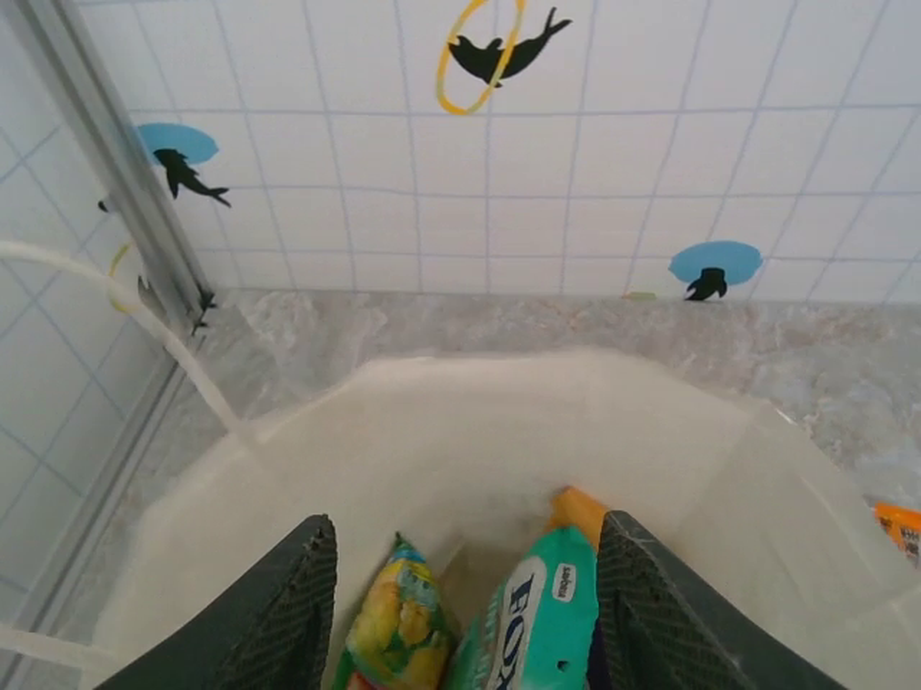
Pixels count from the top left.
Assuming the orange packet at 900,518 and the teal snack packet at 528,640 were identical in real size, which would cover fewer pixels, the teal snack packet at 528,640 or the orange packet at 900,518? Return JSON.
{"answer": "the orange packet"}
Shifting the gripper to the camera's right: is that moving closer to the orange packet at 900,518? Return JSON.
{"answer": "yes"}
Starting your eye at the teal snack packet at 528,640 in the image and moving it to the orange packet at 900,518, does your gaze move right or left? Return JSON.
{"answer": "right"}
